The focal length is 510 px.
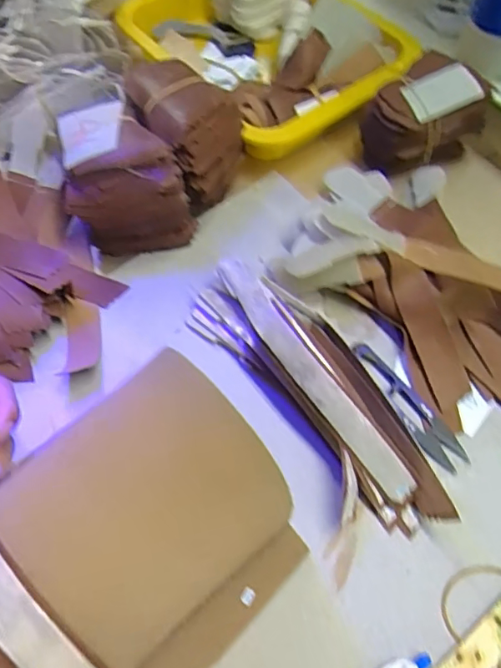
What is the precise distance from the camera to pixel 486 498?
314mm

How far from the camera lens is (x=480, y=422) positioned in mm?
336

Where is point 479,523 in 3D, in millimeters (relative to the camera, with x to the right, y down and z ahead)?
(138, 114, 308)

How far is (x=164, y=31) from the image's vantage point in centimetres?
53.2

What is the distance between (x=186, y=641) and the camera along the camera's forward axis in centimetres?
27.4

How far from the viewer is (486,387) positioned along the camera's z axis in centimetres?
34.5

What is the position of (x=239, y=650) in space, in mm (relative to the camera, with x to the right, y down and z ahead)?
(-6, 175, 282)

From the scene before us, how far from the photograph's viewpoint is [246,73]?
48.9 cm

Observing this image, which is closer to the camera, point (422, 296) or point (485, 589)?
point (485, 589)

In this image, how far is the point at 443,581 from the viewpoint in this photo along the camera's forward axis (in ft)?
0.96

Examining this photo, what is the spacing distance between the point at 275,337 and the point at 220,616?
0.530ft

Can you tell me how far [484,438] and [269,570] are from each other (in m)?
0.16

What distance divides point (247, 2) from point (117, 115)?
24.6cm

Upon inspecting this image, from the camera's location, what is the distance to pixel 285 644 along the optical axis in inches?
11.19

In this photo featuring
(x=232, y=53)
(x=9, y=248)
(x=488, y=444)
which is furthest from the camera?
(x=232, y=53)

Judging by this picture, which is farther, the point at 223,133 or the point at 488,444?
the point at 223,133

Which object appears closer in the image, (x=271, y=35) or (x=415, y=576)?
(x=415, y=576)

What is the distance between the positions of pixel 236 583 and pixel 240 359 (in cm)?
14.2

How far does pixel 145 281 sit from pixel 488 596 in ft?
1.01

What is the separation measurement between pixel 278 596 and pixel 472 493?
5.28 inches

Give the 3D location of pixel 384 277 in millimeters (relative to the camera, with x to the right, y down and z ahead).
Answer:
(93, -39, 355)

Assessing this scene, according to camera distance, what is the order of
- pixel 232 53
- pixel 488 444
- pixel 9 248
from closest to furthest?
pixel 488 444, pixel 9 248, pixel 232 53

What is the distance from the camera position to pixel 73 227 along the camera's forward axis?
16.52 inches
